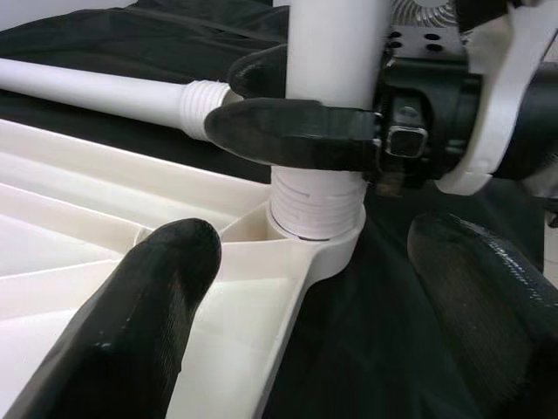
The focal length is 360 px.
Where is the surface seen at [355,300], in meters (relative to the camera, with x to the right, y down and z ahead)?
(0.038, 0.048, 0.185)

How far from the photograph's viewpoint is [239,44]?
46.7cm

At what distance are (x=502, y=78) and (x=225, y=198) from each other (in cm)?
15.2

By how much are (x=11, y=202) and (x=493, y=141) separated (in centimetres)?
25.3

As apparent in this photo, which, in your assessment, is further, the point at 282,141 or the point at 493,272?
the point at 282,141

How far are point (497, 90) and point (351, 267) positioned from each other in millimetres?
119

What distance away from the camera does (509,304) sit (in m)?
0.061

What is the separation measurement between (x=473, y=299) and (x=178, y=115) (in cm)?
25.8

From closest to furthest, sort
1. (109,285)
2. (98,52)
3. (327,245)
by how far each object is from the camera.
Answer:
(109,285)
(327,245)
(98,52)

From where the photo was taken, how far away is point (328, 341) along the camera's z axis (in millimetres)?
169

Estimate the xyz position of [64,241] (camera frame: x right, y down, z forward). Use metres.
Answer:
(-0.126, 0.019, 0.203)

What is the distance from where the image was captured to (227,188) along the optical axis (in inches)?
8.25

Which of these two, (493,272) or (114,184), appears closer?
(493,272)

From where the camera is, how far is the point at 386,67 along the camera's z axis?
0.117 meters

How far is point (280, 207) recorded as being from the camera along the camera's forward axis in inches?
7.04

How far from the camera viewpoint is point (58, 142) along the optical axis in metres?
0.230

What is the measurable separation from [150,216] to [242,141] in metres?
0.114

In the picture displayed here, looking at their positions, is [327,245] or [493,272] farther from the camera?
[327,245]

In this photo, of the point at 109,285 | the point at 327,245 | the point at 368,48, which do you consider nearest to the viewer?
the point at 109,285

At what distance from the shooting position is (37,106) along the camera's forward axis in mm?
350

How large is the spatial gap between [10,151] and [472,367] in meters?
0.303

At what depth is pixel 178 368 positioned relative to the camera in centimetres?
7.4

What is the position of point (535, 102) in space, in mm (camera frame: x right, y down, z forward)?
(81, -34, 112)
